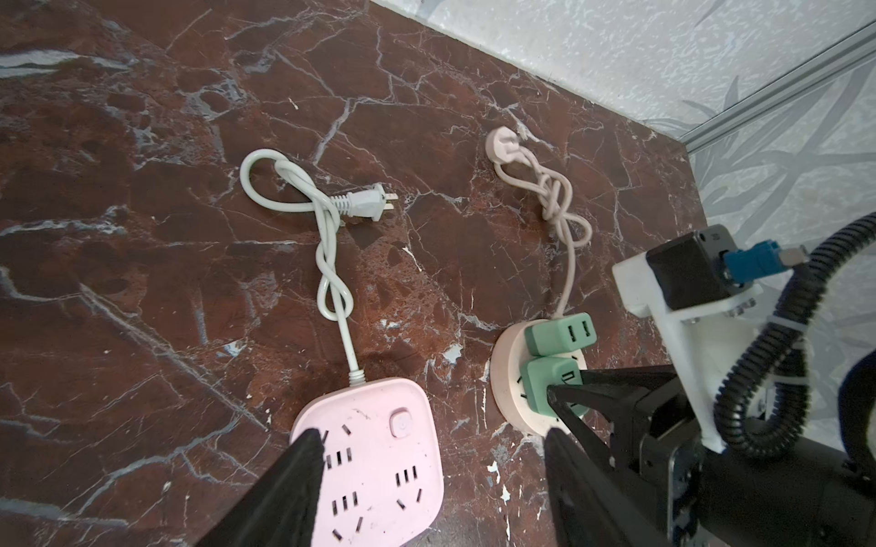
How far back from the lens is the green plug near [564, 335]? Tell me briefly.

Depth: 26.4 centimetres.

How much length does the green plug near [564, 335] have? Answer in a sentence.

I'd say 5.9 centimetres.

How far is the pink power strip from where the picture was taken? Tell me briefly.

Depth: 20.5 centimetres.

